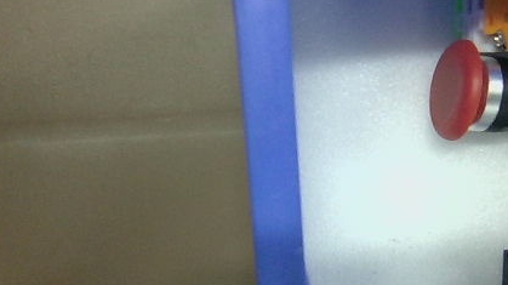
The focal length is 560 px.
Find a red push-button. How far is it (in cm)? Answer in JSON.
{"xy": [456, 89], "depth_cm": 21.2}
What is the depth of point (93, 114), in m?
0.231
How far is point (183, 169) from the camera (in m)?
0.237
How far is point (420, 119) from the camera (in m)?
0.243
